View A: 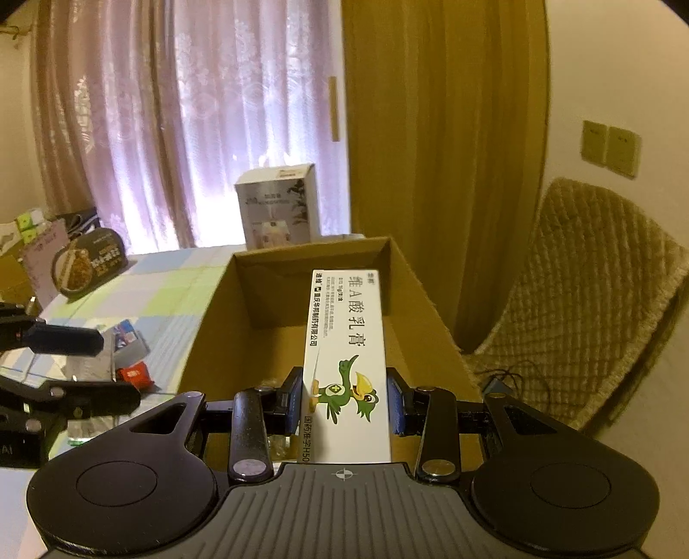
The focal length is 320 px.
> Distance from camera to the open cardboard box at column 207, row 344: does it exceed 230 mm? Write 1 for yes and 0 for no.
1
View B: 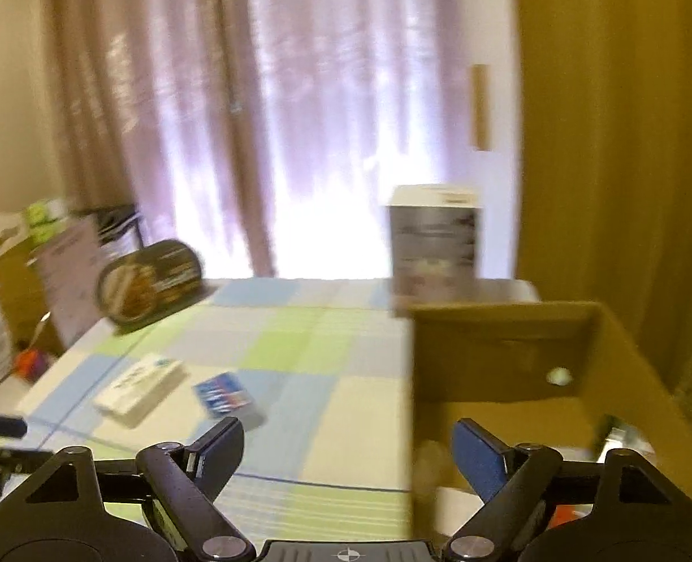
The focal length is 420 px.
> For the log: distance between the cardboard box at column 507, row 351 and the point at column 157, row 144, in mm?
approximately 1640 mm
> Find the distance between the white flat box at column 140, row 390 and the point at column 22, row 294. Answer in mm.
approximately 977 mm
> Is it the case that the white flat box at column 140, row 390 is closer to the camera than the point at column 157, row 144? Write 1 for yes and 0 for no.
1
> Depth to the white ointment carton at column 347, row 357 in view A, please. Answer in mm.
approximately 140 mm
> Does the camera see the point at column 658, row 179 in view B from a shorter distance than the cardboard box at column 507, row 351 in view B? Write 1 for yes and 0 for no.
0
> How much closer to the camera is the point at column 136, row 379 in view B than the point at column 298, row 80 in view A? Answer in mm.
677 mm
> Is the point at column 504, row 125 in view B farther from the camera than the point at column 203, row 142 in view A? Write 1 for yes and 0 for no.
0
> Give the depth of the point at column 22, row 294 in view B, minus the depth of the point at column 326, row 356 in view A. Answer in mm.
941 mm
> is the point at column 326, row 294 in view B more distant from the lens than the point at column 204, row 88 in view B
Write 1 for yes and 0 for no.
0
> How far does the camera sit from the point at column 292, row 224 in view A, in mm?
approximately 580 mm
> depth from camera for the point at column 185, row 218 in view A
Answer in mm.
approximately 1467 mm
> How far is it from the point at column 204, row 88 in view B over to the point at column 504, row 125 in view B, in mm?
approximately 1182 mm
